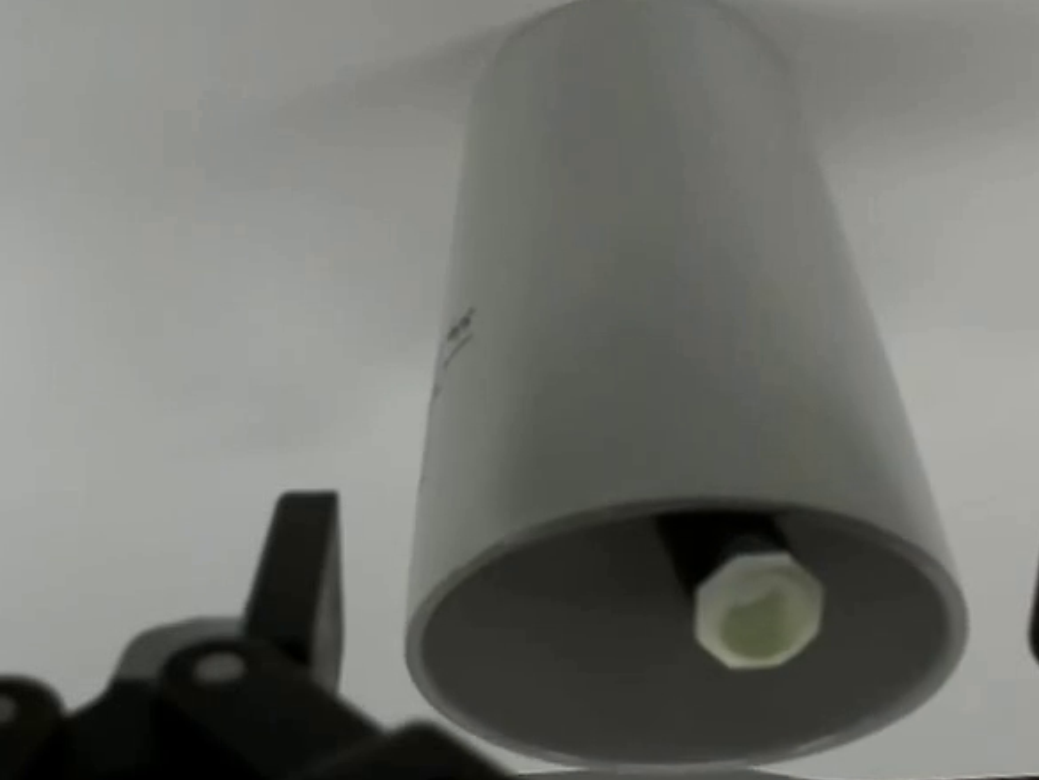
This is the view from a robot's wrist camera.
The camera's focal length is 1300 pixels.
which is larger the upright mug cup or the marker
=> the upright mug cup
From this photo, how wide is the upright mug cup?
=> 7.7 cm
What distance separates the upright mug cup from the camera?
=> 19.7 cm
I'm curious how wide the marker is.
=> 1.4 cm
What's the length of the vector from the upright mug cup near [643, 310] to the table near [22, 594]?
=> 31.4 cm
